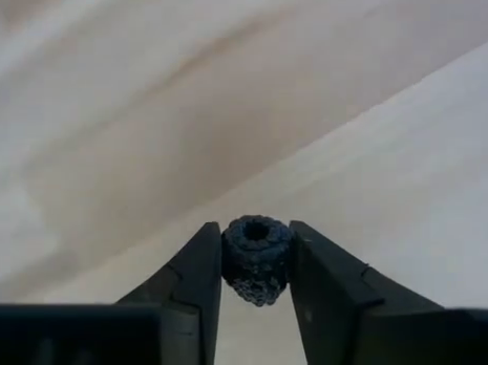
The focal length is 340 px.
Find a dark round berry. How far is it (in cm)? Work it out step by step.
Pixel: (255, 262)
Opposite edges: (249, 301), (261, 215)
Size in pixels = √((261 - 249)² + (301 - 215)²) = 87 px
Actual size ≈ 2.6 cm
Distance from the camera = focal length · actual size / size in pixels = 340 · 2.6 / 87 = 10.2 cm
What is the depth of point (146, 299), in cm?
6.0
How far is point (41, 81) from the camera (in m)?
0.129
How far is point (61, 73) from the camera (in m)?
0.129
